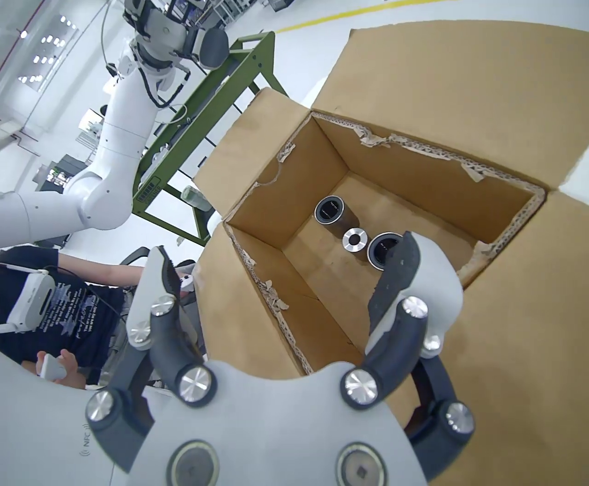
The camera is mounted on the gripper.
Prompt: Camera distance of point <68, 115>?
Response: 412.7 centimetres

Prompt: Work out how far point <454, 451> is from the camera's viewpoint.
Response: 5.1 centimetres

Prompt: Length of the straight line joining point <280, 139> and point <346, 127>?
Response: 11.0 centimetres

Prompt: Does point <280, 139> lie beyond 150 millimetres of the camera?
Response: Yes

